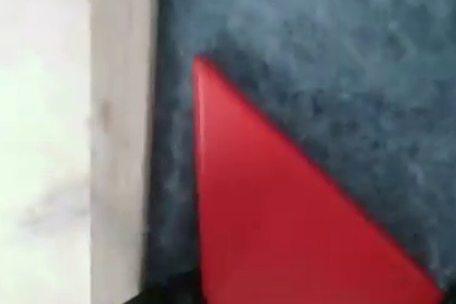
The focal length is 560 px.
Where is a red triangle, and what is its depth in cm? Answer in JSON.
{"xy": [292, 254], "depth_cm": 10.7}
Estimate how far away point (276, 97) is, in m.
0.10
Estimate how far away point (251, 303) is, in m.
0.11
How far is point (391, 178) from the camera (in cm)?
10.5
